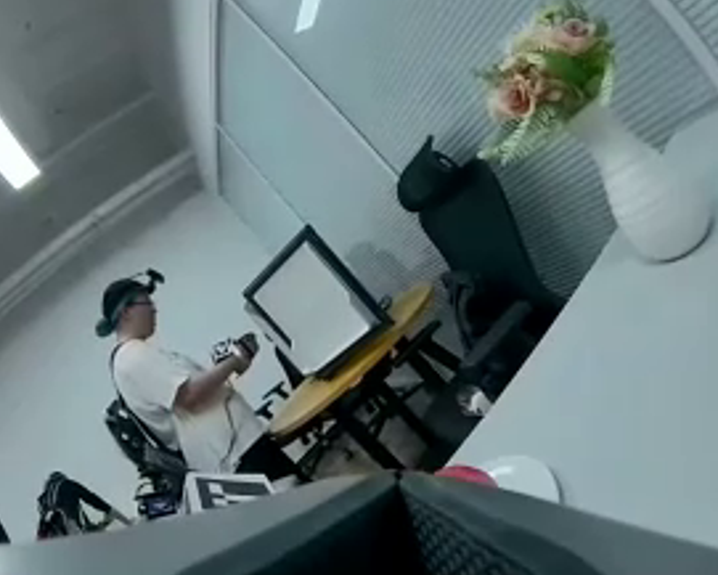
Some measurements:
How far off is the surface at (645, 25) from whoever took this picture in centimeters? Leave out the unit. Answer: 62
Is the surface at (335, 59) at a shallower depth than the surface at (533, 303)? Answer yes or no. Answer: No
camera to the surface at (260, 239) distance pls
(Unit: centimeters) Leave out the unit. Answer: 374
